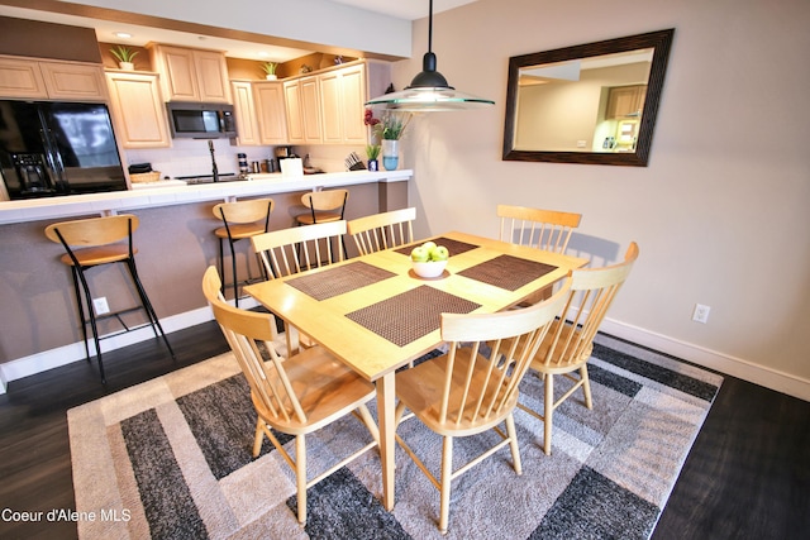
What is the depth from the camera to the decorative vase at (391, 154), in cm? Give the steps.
Opposite edges: (390, 139), (390, 170)
True span parallel to the image plane ≈ 31.5 cm
Span in pixels = 170 - 139 = 31 px
Focal length ≈ 370 px
Distance = focal length · true span / span in pixels = 370 · 31.5 / 31 = 376.0 cm
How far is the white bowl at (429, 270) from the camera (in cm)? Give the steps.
Opposite edges: (411, 268), (445, 266)
True span parallel to the image plane ≈ 16.3 cm
Span in pixels = √((445 - 411)² + (268 - 266)²) = 34 px
Distance = focal length · true span / span in pixels = 370 · 16.3 / 34 = 177.4 cm
